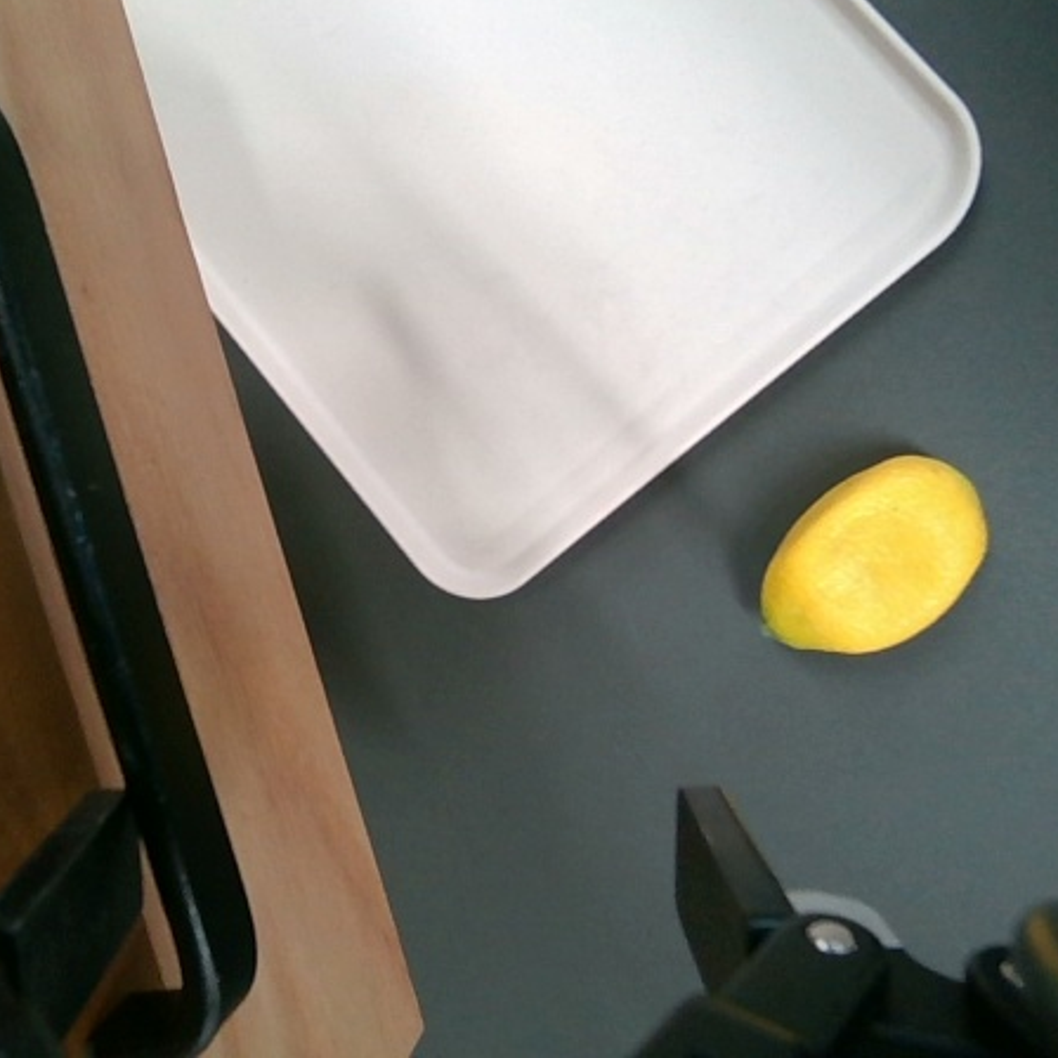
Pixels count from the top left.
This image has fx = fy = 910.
For my lab report, what is the width of the lemon?
2.2 inches

distance from camera to the lemon?
12.2 inches

How long is the lemon please?
3.3 inches

